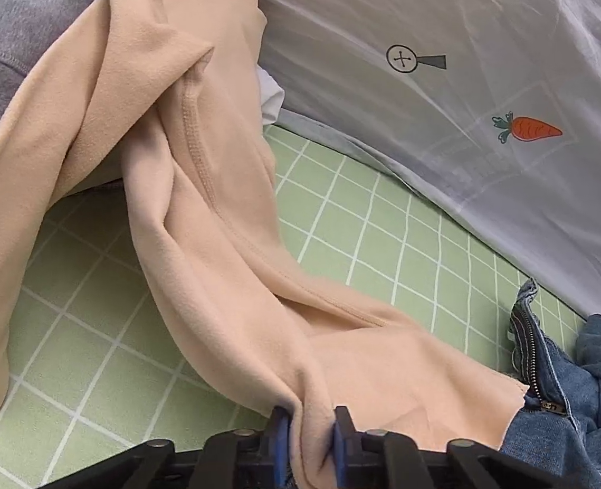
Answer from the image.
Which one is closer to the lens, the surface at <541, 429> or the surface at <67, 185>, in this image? The surface at <67, 185>
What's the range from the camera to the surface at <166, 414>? About 18.1 cm
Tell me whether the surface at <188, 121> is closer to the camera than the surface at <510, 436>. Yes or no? Yes
